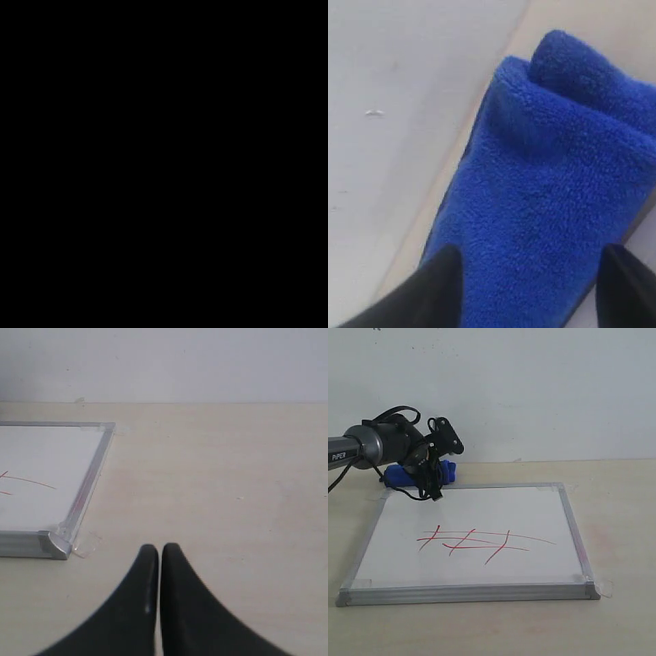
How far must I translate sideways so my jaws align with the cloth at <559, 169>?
Right: 0.008 m.
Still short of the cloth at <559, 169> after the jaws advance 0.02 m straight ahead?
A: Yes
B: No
A: Yes
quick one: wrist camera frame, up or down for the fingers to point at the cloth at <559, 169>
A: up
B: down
A: up
